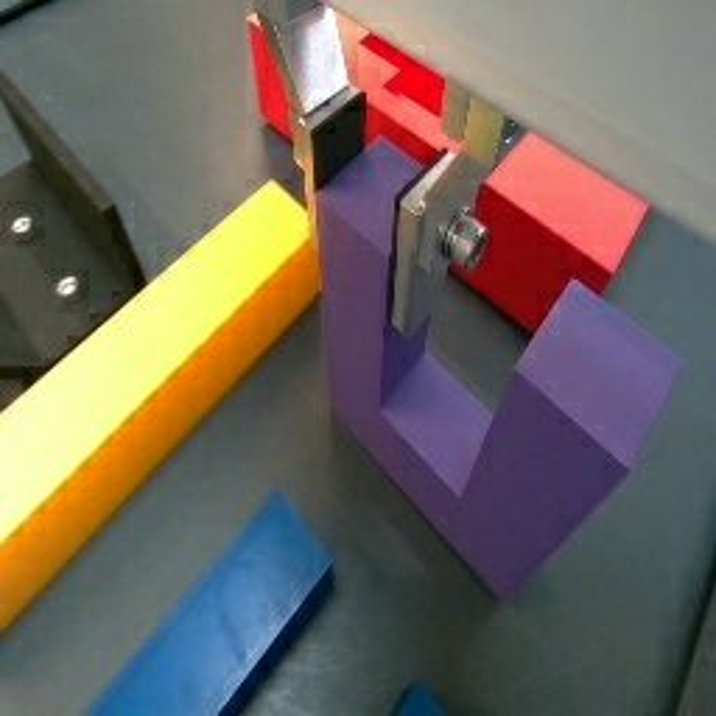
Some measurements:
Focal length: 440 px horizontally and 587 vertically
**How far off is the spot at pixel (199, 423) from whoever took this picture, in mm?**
roughly 209 millimetres

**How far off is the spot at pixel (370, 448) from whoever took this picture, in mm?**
roughly 202 millimetres

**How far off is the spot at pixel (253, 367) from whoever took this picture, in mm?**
roughly 223 millimetres

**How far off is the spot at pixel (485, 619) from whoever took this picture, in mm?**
roughly 176 millimetres

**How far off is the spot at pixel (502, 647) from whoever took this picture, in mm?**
roughly 172 millimetres

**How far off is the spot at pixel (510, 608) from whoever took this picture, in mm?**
roughly 178 millimetres

